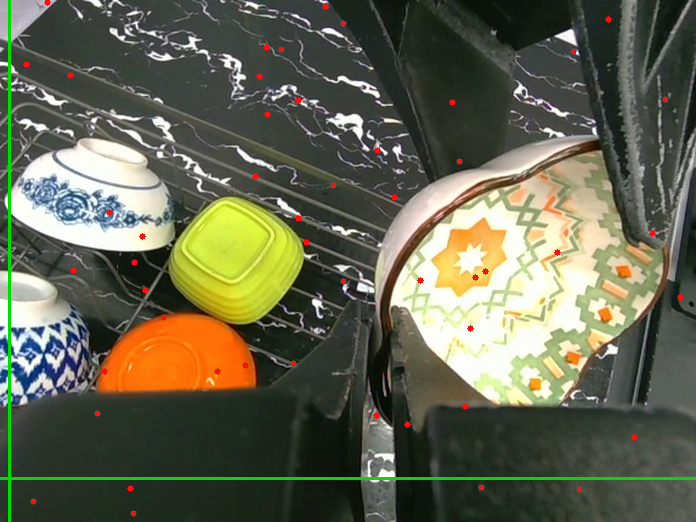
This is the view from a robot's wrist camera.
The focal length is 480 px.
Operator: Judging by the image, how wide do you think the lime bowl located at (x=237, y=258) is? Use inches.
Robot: 3.8
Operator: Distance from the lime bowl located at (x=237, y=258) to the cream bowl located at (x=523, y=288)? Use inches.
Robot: 10.5
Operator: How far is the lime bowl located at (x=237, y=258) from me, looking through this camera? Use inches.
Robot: 14.7
